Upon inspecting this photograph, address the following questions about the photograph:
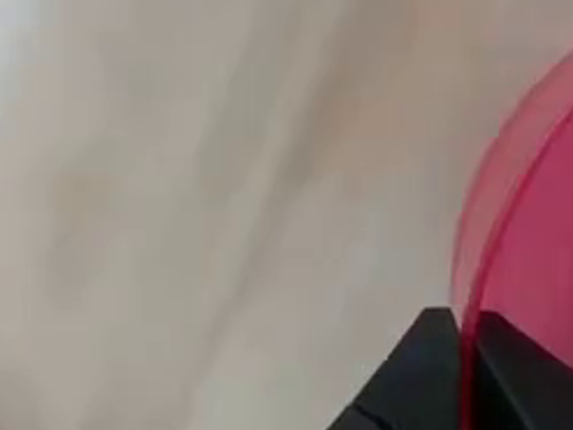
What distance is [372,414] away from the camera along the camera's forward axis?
7.2cm

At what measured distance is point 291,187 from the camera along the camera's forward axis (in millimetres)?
169

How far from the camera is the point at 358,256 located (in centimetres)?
17.0

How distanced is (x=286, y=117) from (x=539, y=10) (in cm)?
5.7

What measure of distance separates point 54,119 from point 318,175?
0.06 m

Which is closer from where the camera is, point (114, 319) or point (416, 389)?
point (416, 389)

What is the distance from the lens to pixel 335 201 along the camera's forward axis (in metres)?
0.17

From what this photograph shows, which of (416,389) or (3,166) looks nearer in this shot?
(416,389)

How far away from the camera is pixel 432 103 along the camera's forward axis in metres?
0.16

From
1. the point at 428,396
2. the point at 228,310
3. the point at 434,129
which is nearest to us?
the point at 428,396

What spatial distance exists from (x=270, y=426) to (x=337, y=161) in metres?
0.07

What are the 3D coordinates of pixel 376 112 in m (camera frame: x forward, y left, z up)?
(0.159, -0.020, 0.022)

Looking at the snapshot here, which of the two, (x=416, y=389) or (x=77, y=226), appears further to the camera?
(x=77, y=226)

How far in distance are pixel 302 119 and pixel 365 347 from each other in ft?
0.18

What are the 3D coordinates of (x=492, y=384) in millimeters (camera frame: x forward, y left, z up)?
(80, -23, -19)

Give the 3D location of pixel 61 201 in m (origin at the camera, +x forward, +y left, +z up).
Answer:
(0.183, 0.051, 0.003)

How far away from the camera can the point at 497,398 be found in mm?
78

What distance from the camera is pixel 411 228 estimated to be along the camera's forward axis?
165 millimetres

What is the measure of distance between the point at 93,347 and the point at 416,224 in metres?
0.09

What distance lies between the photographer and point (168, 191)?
0.578ft

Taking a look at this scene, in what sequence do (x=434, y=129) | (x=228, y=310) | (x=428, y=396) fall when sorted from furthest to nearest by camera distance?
(x=228, y=310)
(x=434, y=129)
(x=428, y=396)

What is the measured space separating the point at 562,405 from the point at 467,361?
0.02m

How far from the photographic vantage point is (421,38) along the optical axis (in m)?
0.15
